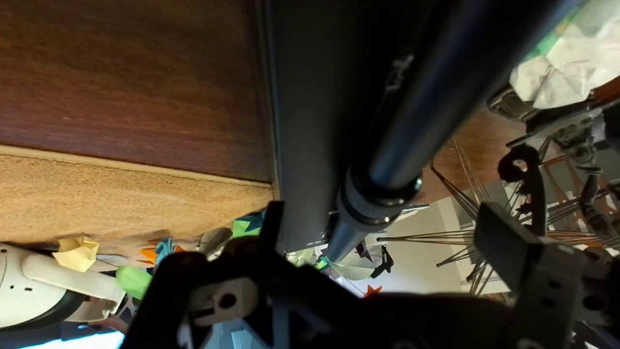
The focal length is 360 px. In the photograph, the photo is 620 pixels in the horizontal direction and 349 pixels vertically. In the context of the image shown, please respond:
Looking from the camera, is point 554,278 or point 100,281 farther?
point 100,281

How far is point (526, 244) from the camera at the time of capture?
12.3 centimetres

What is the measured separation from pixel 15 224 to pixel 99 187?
13.2cm

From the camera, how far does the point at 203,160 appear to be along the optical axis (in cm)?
30.3

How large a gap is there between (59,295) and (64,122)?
321 millimetres

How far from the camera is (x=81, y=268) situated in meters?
0.432

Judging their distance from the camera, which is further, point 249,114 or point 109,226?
point 109,226

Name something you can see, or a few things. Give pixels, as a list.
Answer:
- dark telescoping pole (426, 121)
- long black box (310, 121)

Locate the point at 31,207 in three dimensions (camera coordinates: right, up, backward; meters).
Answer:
(-0.263, -0.029, -0.333)

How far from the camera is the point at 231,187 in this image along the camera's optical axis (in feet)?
1.211

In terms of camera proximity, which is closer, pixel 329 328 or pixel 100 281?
pixel 329 328

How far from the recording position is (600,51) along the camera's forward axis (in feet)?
0.665

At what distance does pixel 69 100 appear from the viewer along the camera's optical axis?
0.201 meters

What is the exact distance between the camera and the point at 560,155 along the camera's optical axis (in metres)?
0.288

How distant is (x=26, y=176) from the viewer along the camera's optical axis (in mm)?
276

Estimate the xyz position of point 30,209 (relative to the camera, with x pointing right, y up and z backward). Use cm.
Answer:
(-26.8, -3.2, -33.8)

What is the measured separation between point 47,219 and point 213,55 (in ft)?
1.008

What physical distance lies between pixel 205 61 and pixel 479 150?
12.97 inches
